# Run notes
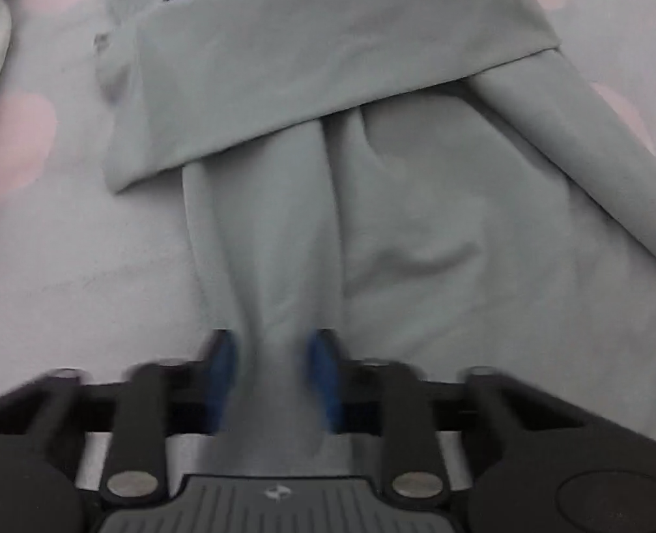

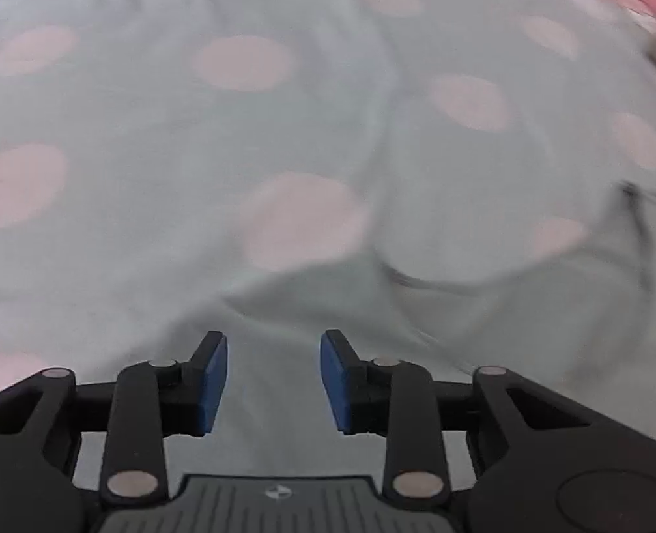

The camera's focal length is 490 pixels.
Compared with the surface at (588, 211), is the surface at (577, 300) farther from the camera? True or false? false
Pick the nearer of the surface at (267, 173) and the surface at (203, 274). the surface at (203, 274)
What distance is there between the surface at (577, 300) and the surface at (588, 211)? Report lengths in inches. 3.0 inches
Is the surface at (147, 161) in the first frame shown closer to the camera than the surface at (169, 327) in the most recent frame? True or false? true
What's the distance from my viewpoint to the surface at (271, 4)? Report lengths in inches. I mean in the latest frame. 14.3 inches
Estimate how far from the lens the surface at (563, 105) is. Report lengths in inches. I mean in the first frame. 7.7 inches
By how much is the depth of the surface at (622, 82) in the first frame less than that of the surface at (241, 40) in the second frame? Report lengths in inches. 3.2 inches
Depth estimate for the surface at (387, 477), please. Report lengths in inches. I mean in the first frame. 2.6 inches
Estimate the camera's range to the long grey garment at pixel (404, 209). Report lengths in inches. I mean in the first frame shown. 7.1 inches
